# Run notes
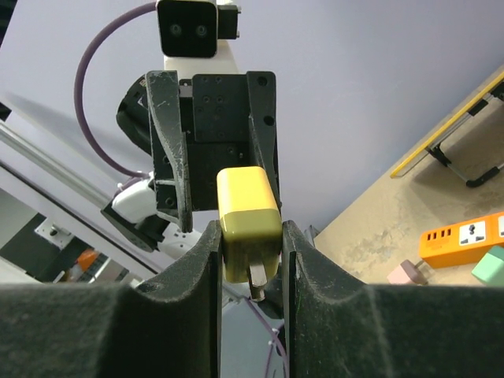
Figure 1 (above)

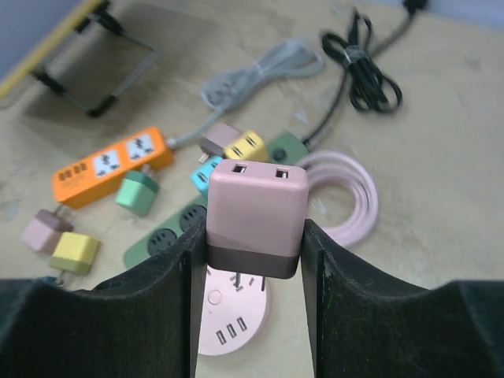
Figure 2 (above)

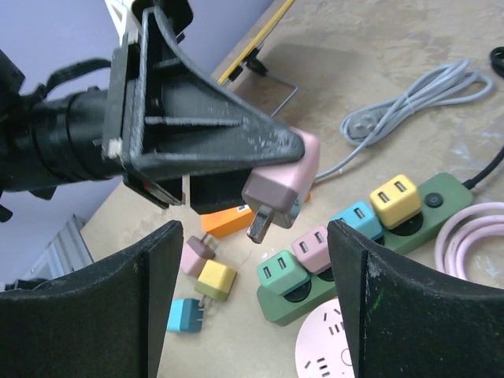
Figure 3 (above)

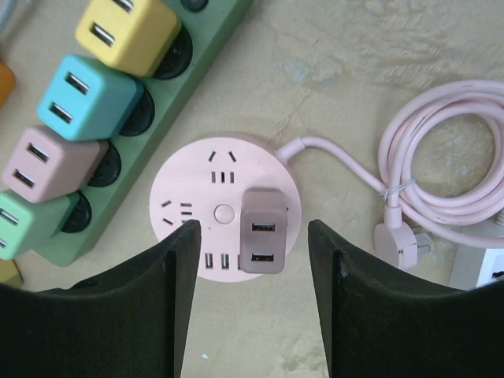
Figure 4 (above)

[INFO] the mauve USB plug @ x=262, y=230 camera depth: 17.3 cm
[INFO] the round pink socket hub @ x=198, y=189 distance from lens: 21.4 cm
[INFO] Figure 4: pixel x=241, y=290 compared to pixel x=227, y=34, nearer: pixel x=227, y=34
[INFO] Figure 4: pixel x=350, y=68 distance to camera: 21.3 cm
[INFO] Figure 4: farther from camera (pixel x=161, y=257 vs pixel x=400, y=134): pixel x=400, y=134
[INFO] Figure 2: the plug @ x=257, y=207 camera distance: 12.0 cm
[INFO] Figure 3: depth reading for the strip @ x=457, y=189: 30.6 cm
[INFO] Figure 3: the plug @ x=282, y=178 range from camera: 14.9 cm
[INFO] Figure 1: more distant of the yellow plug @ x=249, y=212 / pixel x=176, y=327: the yellow plug @ x=249, y=212
